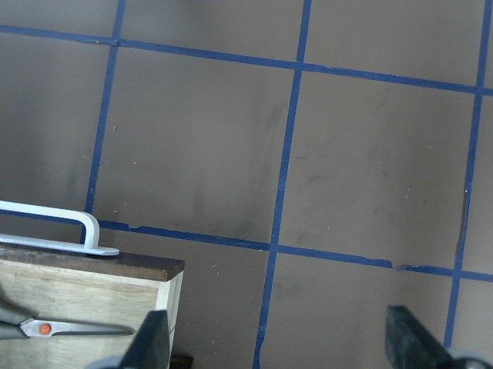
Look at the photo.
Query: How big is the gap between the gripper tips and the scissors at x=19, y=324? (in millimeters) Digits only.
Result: 292
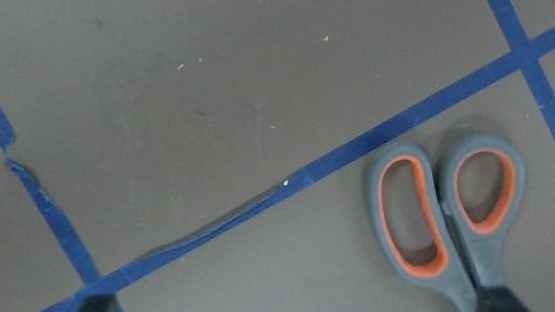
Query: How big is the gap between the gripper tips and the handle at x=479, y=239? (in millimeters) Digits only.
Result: 159
